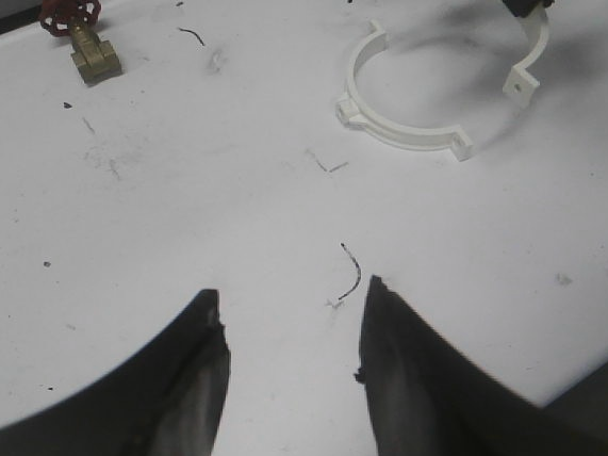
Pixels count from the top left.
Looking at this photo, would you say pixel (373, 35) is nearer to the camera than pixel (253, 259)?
no
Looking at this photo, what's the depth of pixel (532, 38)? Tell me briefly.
The image puts pixel (532, 38) at a depth of 0.367 m.
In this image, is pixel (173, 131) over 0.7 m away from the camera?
no
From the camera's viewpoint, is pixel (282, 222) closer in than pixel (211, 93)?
yes
